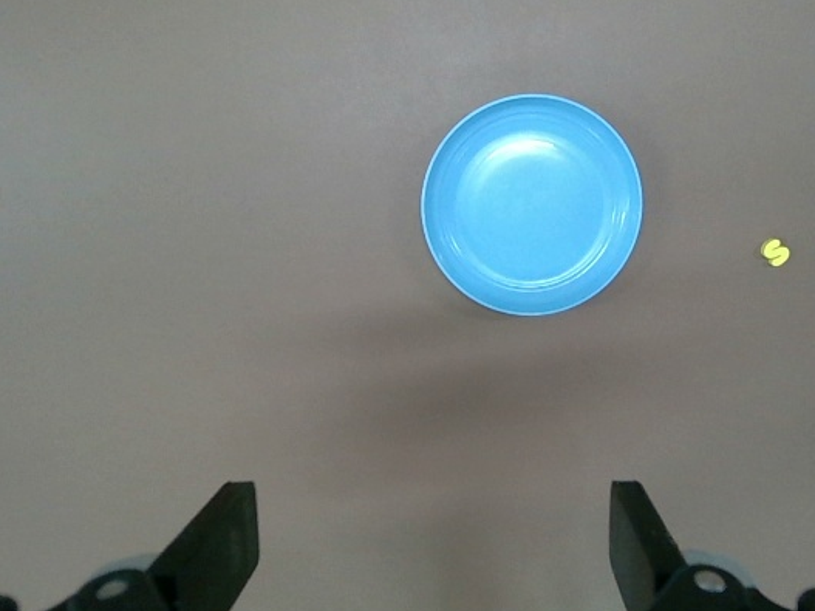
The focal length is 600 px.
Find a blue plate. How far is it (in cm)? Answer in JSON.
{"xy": [532, 200], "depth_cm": 55.4}
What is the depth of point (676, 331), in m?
0.58
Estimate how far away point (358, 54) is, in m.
0.54
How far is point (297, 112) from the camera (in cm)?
54.6
